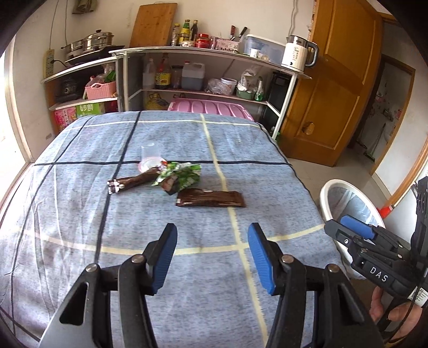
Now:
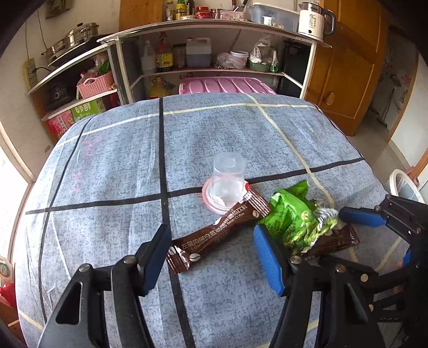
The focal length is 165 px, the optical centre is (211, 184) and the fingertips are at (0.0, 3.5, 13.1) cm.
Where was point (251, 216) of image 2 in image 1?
[156, 174]
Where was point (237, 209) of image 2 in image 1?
[151, 170]
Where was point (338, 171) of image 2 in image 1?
[245, 166]
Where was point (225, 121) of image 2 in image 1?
[172, 130]
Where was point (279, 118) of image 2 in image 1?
[215, 131]
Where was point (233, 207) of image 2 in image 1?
[149, 169]
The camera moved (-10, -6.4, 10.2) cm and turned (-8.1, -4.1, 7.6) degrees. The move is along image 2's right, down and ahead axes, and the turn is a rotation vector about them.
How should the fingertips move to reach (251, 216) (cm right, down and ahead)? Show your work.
In image 1: (156, 174)
Lens distortion: small
Without the rotation = (156, 174) rotated by (8.1, 4.1, -7.6) degrees = (166, 157)
Shift in x = 166 - 251 = -85 px
Pixels from centre = 166 - 211 = -45 px
Depth = (focal length * move right - pixels from centre * move ahead) / shift = (165 * (-10) - (-45) * 10.2) / (-85) = (-1650 - (-459)) / (-85) = -1191 / (-85) = 14.0 cm
Right of the camera = (x - centre x) * depth / focal length = (251 - 211) * 14.0 / 165 = 3.4 cm
Down from the camera = (y - centre y) * depth / focal length = (216 - 184) * 14.0 / 165 = 2.7 cm
From the fingertips = (right, down, depth) - fingertips = (3.4, 2.7, 14.0) - (0.0, 3.5, 13.1) = (3.4, -0.8, 0.9) cm
If I closed now, would that point be between the fingertips? maybe
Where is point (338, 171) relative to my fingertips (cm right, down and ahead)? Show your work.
In image 1: (245, 166)
Lens distortion: too large to triangulate
Depth ≈ 17.7 cm
Right of the camera ≈ 17.5 cm
Down from the camera ≈ -1.8 cm
From the fingertips = (right, down, depth) - fingertips = (17.5, -1.8, 17.7) - (0.0, 3.5, 13.1) = (17.5, -5.3, 4.6) cm
If I closed now, would that point be between the fingertips? no
